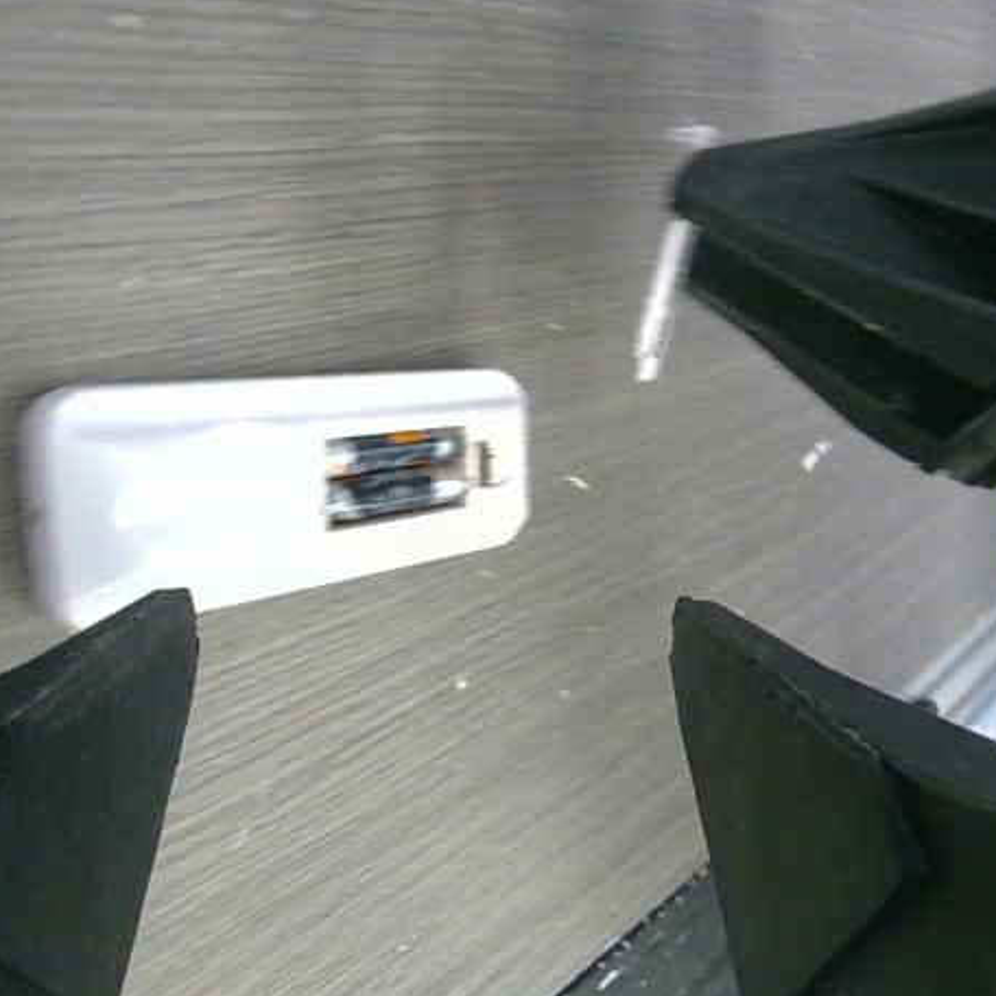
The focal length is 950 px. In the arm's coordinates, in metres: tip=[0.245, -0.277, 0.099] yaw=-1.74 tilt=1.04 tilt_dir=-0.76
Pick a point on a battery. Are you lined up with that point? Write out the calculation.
Battery: at (381, 496)
Going straight down, the gripper lands at: (211, 571)
Offset right in the image ≈ 0.045 m
Offset up in the image ≈ 0.014 m
Image right, in the arm's axes = (cos(yaw), sin(yaw)) = (cos(-1.74), sin(-1.74)) = (-0.168, -0.986)
Image up, in the arm's axes = (-sin(yaw), cos(yaw)) = (0.986, -0.168)
Move = offset right · image right + offset up · image up = 0.045 · (-0.168, -0.986) + 0.014 · (0.986, -0.168) = (0.006, -0.047) m
New position = tip + move = (0.245, -0.277) + (0.006, -0.047) = (0.251, -0.324) m
Distance to move = √(0.006² + (-0.047)²) = 0.047 m
Lined up (within 0.02 m)? 0.047 ≥ 0.02, so no
